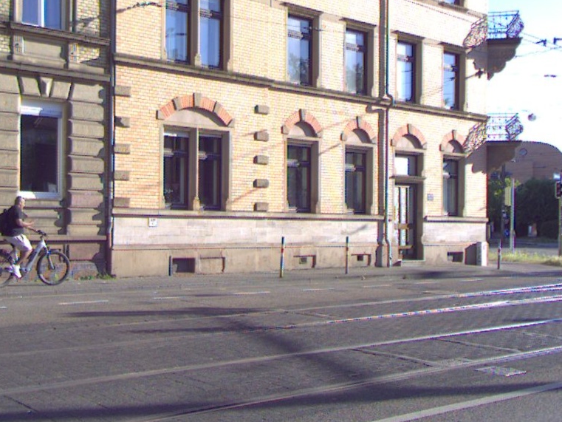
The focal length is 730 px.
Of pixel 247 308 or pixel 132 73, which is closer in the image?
pixel 247 308

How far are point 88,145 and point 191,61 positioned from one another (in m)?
3.54

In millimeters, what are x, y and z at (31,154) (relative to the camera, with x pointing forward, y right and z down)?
(21277, -7528, -1657)

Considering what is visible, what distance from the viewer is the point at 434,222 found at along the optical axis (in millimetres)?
25180

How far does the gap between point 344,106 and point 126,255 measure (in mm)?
8664

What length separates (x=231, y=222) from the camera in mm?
19101

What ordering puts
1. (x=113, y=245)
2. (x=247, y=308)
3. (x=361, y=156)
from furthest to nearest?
1. (x=361, y=156)
2. (x=113, y=245)
3. (x=247, y=308)

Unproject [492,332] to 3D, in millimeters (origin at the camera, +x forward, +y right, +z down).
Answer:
(8946, 2484, 1377)

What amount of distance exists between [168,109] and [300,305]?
8298 mm

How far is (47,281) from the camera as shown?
14.0 m

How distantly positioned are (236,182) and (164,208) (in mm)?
2377

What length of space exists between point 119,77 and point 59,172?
8.53 feet

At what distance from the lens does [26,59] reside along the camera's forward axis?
15400mm

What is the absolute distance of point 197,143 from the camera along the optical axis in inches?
735

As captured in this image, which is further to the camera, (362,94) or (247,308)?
(362,94)

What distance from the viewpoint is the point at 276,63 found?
20.4 m

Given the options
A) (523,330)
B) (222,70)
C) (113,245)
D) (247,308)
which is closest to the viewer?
(523,330)

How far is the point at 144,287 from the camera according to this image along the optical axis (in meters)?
13.3

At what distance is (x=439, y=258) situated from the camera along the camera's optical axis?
23620 millimetres

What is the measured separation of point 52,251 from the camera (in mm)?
14707

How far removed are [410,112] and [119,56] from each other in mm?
10914

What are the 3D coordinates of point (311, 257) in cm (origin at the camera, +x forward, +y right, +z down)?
(2114, 84, 128)

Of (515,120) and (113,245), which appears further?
(515,120)
